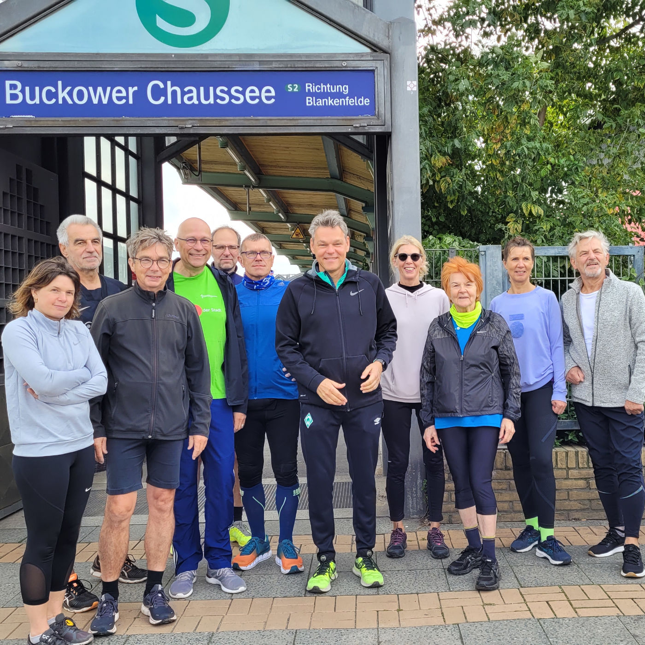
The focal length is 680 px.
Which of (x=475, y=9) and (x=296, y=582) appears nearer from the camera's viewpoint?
(x=296, y=582)

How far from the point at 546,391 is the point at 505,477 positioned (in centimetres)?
105

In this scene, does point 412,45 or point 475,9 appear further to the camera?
point 475,9

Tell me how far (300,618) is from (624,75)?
802 centimetres

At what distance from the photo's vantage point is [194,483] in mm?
3922

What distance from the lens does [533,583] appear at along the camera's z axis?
379 centimetres

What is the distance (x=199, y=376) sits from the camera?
3.70 m

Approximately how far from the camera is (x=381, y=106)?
4984 millimetres

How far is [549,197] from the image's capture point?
667 cm

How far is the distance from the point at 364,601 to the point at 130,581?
141cm

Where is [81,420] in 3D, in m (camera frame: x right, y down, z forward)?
(-1.12, 0.46, 3.17)

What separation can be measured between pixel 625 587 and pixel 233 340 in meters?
2.55

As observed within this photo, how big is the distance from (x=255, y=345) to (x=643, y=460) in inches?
116

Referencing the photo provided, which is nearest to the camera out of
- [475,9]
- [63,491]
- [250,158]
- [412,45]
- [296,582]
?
[63,491]

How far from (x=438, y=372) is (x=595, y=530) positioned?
1.78 m

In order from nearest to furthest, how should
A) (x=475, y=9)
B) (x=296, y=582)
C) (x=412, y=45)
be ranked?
(x=296, y=582), (x=412, y=45), (x=475, y=9)

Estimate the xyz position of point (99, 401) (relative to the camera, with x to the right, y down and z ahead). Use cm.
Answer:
(-111, 39, 339)

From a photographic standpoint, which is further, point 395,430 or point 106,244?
point 106,244

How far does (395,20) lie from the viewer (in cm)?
501

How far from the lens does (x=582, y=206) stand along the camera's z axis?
21.0 ft

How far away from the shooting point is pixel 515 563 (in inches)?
162

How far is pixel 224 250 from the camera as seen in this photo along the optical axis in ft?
14.2

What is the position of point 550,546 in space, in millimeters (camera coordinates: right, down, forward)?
(1379, 1356, 4129)
